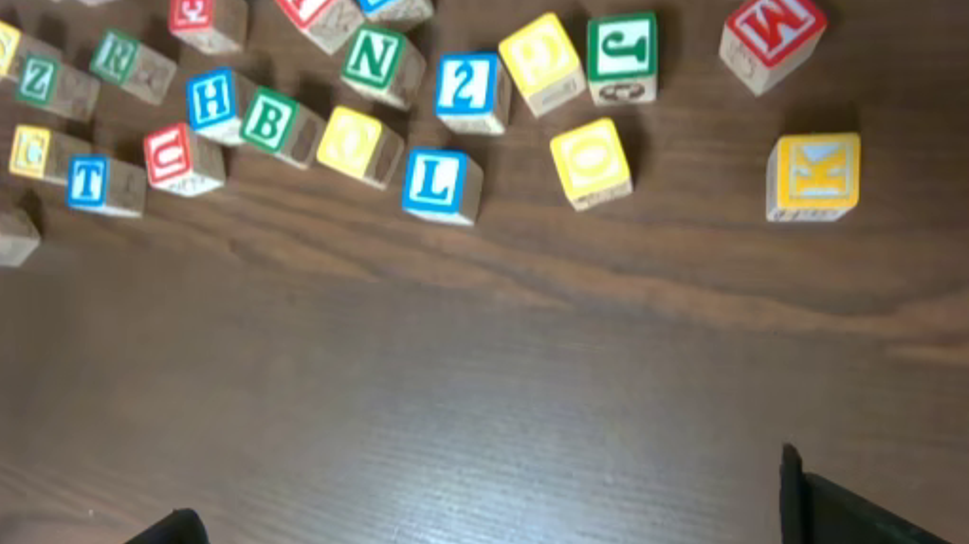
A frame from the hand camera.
[request] In a right-to-left scan of the image, is the yellow cube at (816, 160) met after or before the midpoint?
A. after
B. before
[reply] B. before
[request] To help a person at the camera spot the yellow block at (539, 52), should I tell them it's left or right of the yellow cube at (816, 160)?
A. left
B. right
[reply] A. left
